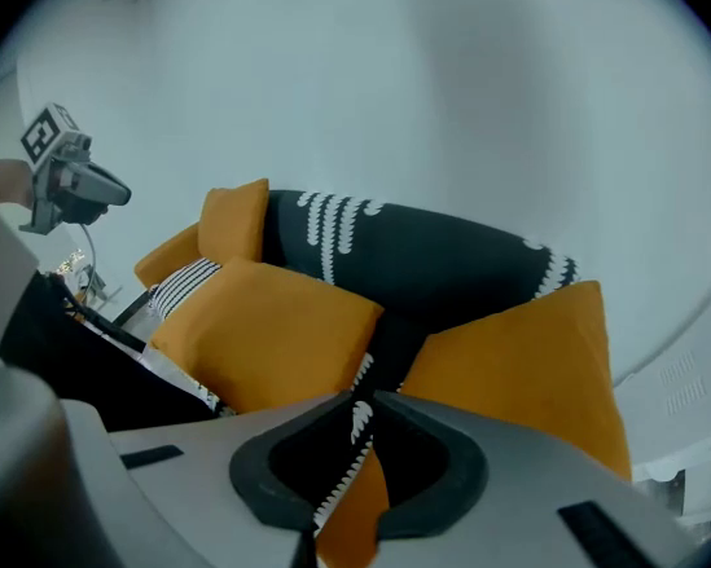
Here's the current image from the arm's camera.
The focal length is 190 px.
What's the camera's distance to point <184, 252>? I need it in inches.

34.6 in

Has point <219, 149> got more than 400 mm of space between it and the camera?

yes

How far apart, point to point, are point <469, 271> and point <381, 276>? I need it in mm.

236 mm

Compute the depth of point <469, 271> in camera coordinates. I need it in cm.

41.6 cm

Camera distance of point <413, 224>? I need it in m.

0.467 m

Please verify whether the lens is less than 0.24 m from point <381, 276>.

no

